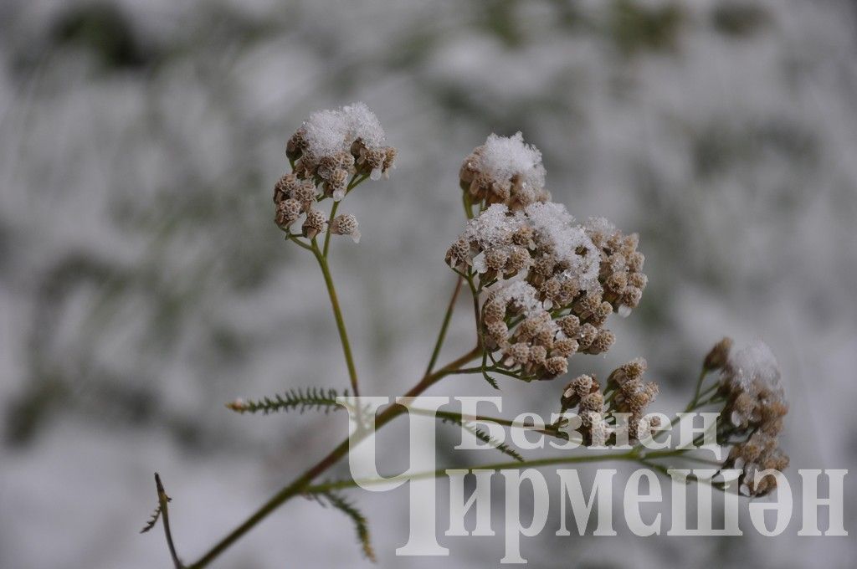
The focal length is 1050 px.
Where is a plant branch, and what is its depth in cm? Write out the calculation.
Location: (337, 316)
Opposite edges: (314, 239), (358, 395)
Span in the image = √((358 - 314)² + (395 - 239)²) = 162 px
True span ≈ 2.3 cm
Distance = focal length × true span / span in the image = 1050 × 2.3 / 162 = 14.9 cm
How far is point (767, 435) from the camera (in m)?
0.155
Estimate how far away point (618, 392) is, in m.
0.150
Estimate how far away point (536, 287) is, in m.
0.148
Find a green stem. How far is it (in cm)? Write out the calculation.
Location: (484, 466)
Opposite edges: (307, 489), (641, 458)
Span in the image = √((641 - 307)² + (489 - 458)²) = 335 px
True span ≈ 4.6 cm
Distance = focal length × true span / span in the image = 1050 × 4.6 / 335 = 14.4 cm
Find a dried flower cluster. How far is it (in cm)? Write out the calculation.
Location: (540, 264)
Opposite edges: (485, 143), (584, 352)
Span in the image = √((584 - 485)² + (352 - 143)²) = 231 px
True span ≈ 3.2 cm
Distance = focal length × true span / span in the image = 1050 × 3.2 / 231 = 14.5 cm
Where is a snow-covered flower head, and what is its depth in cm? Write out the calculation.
Location: (752, 412)
Opposite edges: (747, 346), (759, 494)
Span in the image = √((759 - 747)² + (494 - 346)²) = 148 px
True span ≈ 2.2 cm
Distance = focal length × true span / span in the image = 1050 × 2.2 / 148 = 15.6 cm
